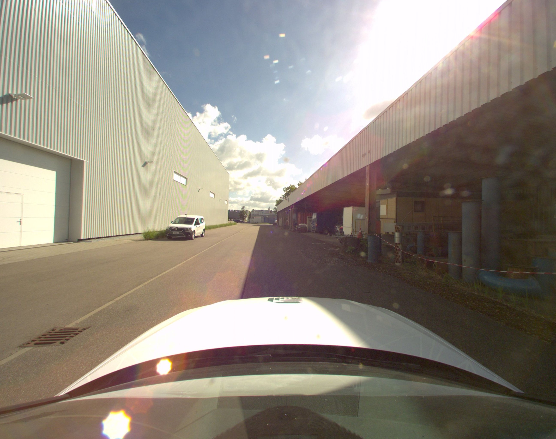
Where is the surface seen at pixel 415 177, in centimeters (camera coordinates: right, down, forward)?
(1041, -317, 1620)

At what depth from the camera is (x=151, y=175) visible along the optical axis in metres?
18.3

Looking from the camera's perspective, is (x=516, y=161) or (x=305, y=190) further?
(x=305, y=190)

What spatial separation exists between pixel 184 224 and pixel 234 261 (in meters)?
9.08

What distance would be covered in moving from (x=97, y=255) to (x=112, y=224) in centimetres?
681

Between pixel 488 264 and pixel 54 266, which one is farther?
pixel 54 266

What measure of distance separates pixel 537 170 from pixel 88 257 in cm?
2292

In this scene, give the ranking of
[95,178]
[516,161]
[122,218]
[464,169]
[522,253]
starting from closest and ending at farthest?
[522,253] < [516,161] < [95,178] < [464,169] < [122,218]

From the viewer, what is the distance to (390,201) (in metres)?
10.7

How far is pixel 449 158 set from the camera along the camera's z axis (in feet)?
38.0

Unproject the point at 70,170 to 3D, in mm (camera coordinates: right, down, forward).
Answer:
(-11407, -2567, 11238)

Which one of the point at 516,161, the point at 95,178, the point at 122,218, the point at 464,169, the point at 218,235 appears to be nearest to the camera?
the point at 516,161

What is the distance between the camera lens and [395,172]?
50.6 ft

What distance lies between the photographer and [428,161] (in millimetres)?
12728

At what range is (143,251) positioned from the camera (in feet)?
31.4

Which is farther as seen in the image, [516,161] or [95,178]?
[95,178]

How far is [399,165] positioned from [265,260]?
11691mm

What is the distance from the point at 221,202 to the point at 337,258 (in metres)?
45.4

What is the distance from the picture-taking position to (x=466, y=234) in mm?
4937

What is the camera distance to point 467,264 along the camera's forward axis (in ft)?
16.1

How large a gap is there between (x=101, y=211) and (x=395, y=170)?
19.6 m

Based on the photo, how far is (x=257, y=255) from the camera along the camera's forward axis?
904 cm

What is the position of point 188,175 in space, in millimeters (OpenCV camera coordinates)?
(-12273, -5513, 27295)
